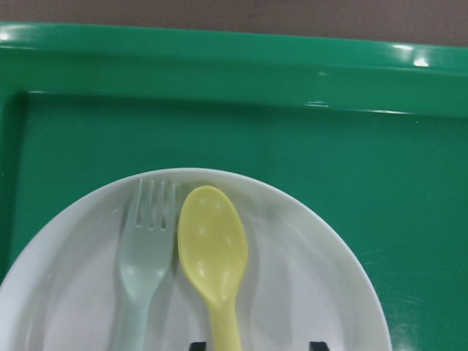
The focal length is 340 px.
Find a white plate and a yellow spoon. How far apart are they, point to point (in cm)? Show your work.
White plate: pixel (307, 293), depth ≈ 17.3 cm
Yellow spoon: pixel (213, 249), depth ≈ 16.5 cm
Difference across the image ≈ 5.3 cm
Depth difference = 17.3 − 16.5 = 0.8 cm
Total distance = √(difference across the image² + depth difference²) = √(5.3² + 0.8²) = 5.4 cm
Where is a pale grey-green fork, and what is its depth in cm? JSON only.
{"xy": [147, 256], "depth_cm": 16.6}
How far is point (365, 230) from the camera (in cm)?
18.1
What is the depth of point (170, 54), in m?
0.16
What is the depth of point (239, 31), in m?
0.19
